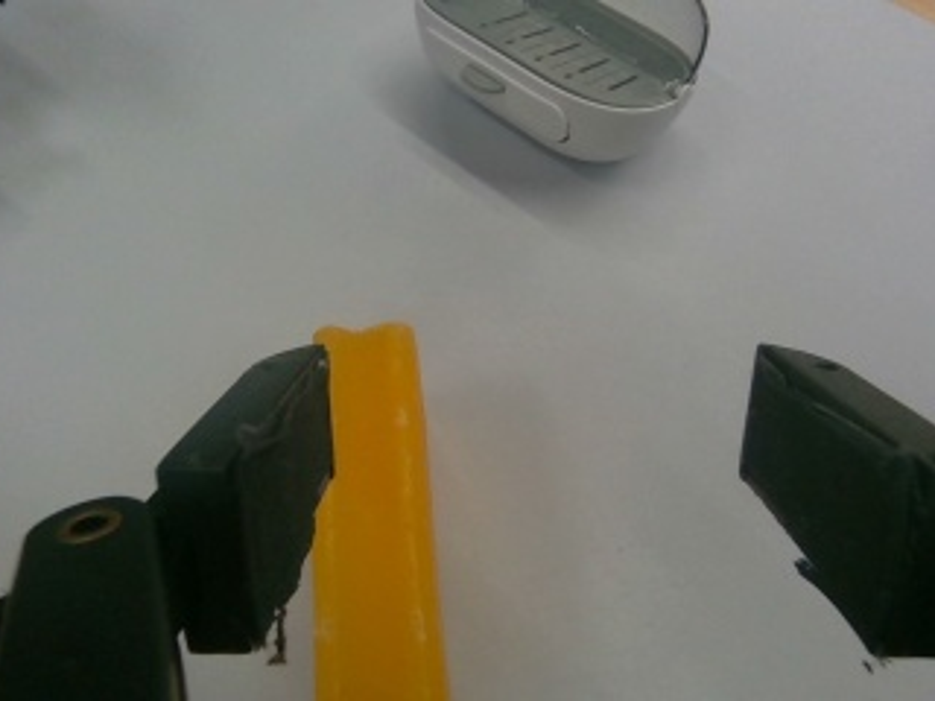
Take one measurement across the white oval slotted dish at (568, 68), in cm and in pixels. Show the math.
Real size ~ 10.5 cm
Edges: (451, 81), (693, 81)
Apparent size = 693 - 451 = 242 px
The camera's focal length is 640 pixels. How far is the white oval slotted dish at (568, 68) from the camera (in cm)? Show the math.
Distance = focal length * real size / apparent size = 640 * 10.5 / 242 = 27.8 cm
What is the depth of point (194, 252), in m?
0.273
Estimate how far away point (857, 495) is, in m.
0.074
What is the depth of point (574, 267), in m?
0.274
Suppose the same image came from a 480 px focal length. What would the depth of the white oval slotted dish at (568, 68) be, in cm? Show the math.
Distance = focal length * real size / apparent size = 480 * 10.5 / 242 = 20.8 cm
